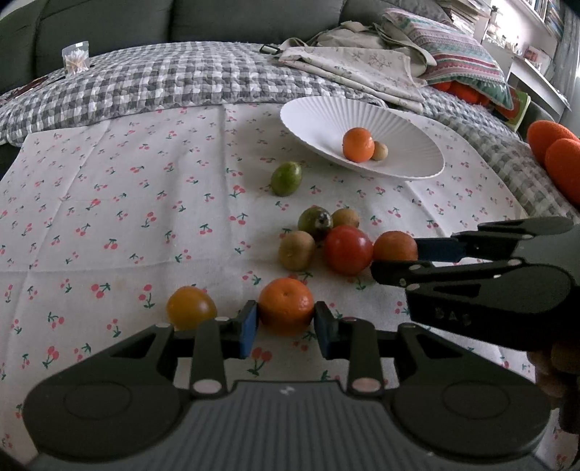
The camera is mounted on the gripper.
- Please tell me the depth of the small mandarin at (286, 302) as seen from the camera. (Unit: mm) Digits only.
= 144
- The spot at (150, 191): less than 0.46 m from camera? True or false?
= True.
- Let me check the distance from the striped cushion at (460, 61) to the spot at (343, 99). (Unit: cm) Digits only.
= 47.1
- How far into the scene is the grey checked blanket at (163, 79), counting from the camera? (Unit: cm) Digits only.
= 35.5
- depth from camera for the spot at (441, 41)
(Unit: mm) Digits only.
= 497
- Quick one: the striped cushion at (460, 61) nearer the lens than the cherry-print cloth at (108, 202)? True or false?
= False.
